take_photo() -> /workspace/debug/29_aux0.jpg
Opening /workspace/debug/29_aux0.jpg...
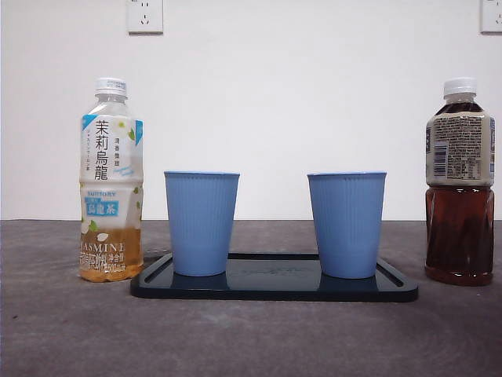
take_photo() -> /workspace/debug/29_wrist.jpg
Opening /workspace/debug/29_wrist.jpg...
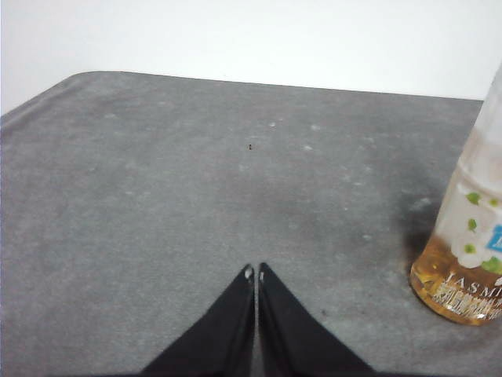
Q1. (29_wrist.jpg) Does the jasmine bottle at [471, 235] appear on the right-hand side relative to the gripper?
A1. Yep.

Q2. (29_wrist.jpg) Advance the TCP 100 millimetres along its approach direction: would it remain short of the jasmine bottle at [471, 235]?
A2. Nope.

